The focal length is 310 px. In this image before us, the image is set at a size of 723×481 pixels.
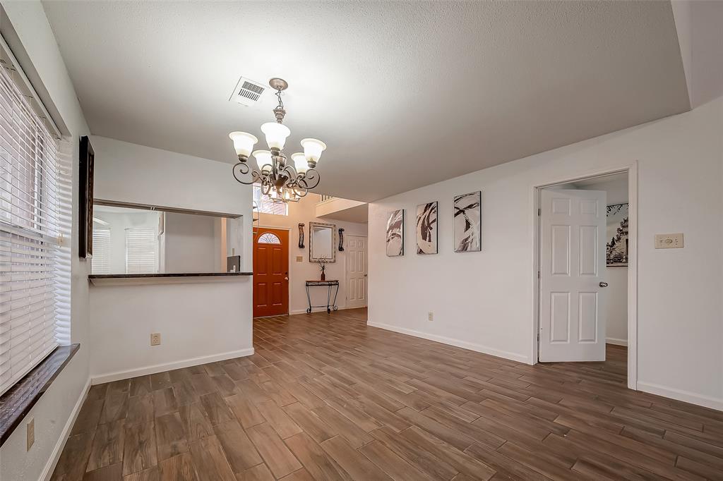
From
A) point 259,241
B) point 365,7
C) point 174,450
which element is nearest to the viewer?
point 365,7

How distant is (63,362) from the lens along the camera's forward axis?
1.71 m

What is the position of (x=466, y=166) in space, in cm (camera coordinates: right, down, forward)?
(132, -93, 388)

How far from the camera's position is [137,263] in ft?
17.1

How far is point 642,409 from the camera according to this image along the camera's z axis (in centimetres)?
235

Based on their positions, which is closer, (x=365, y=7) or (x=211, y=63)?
(x=365, y=7)

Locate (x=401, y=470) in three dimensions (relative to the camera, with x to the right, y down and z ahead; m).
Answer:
(0.22, 1.25, 1.66)

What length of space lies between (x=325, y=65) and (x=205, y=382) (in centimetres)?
290

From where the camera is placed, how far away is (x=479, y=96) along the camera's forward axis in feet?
7.38

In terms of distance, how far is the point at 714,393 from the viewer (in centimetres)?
234

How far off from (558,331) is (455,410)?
1.94 metres

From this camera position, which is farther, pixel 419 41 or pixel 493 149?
pixel 493 149

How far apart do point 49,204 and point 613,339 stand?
6.19 m

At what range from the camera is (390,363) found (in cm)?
345

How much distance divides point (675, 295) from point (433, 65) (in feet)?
8.91

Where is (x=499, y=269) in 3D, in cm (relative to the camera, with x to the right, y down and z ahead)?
(170, 36, 377)

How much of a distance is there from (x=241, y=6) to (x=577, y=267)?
3.94 meters

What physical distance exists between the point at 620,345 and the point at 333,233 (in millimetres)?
5678

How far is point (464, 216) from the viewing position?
13.7ft

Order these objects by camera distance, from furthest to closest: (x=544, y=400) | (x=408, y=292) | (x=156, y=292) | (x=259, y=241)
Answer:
1. (x=259, y=241)
2. (x=408, y=292)
3. (x=156, y=292)
4. (x=544, y=400)

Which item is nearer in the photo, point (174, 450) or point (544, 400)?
point (174, 450)

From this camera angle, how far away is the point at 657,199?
8.65 feet

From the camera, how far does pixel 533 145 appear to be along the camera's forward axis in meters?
3.19
